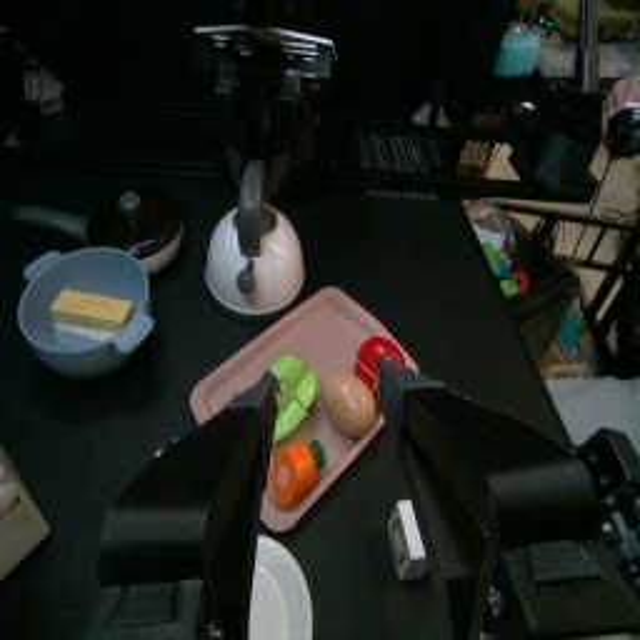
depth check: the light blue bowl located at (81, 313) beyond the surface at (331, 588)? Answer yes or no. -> Yes.
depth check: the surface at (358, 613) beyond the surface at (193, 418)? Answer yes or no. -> No.
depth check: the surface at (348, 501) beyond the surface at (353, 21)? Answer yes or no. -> No.
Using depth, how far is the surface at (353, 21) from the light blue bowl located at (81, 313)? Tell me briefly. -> Estimated: 22.0 inches.
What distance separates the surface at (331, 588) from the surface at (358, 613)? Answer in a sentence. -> They're about 1.0 inches apart.
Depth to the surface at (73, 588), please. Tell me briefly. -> Approximately 11.8 inches.
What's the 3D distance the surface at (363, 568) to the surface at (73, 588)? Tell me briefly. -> Estimated: 9.0 inches.
